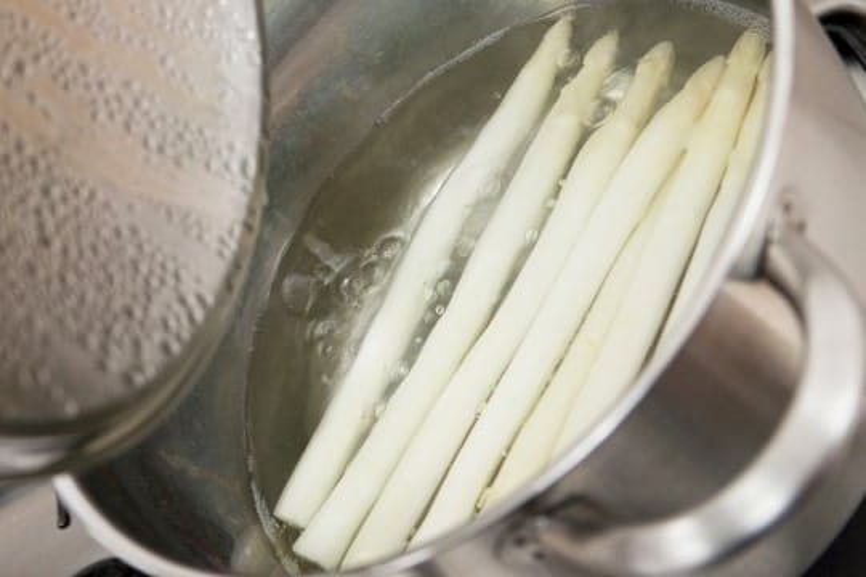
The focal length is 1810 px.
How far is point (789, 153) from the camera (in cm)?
43.2
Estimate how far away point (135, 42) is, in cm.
48.2
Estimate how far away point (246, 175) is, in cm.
47.8
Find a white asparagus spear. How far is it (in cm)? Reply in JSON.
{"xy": [462, 311], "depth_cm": 57.0}
